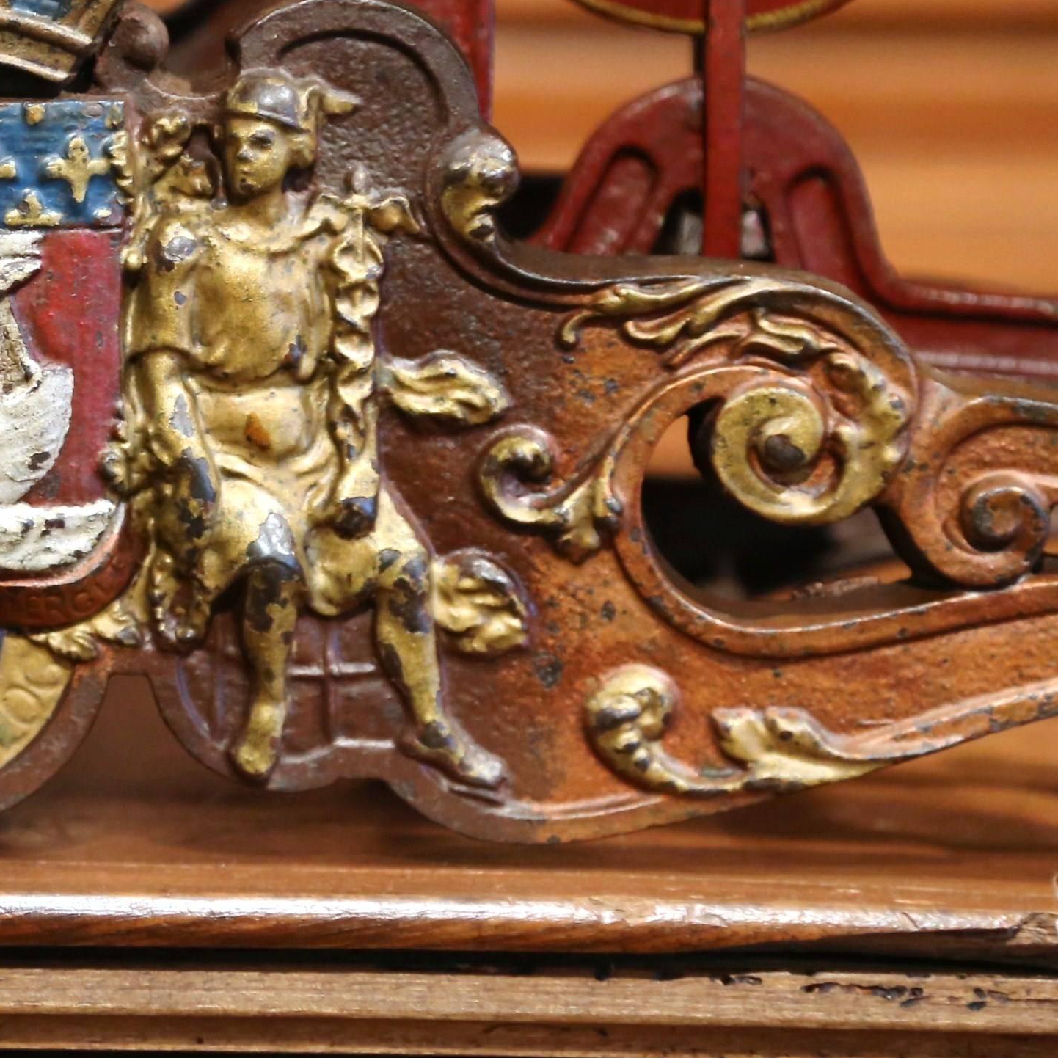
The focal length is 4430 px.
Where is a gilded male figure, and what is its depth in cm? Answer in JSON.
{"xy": [288, 422], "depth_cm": 58.3}
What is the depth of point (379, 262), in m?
0.582
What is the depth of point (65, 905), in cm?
57.8
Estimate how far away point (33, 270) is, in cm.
57.6
